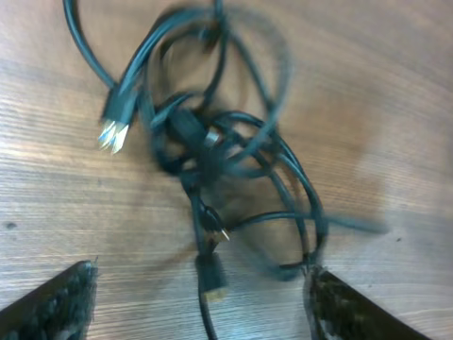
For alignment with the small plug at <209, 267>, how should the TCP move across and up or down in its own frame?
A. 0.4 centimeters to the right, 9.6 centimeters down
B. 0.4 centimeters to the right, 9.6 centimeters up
A

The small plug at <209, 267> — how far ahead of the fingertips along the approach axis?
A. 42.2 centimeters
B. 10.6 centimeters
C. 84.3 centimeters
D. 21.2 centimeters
B

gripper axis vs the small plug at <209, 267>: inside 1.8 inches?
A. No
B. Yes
A

